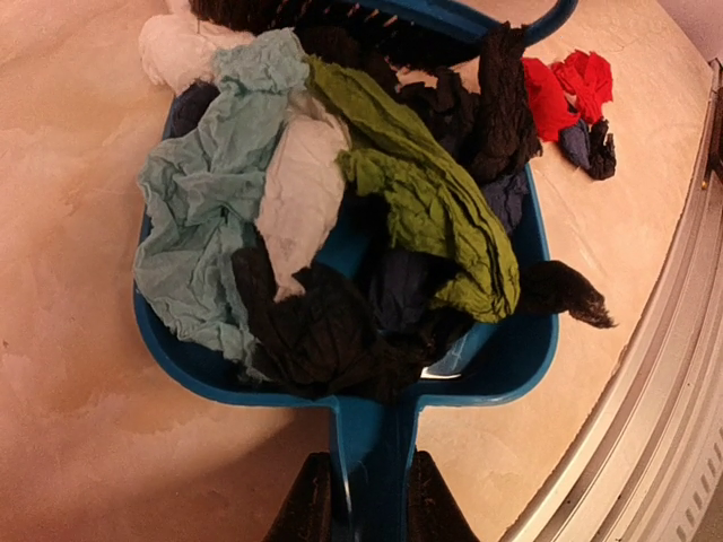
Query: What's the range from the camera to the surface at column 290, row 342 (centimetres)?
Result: roughly 7.7 cm
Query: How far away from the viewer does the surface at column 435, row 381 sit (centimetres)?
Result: roughly 11.3 cm
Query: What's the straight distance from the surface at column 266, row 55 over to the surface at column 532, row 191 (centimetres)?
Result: roughly 8.7 cm
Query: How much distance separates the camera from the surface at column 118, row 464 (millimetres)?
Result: roughly 87 mm
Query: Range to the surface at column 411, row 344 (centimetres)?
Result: roughly 10.0 cm
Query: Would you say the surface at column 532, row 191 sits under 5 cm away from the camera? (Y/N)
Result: N
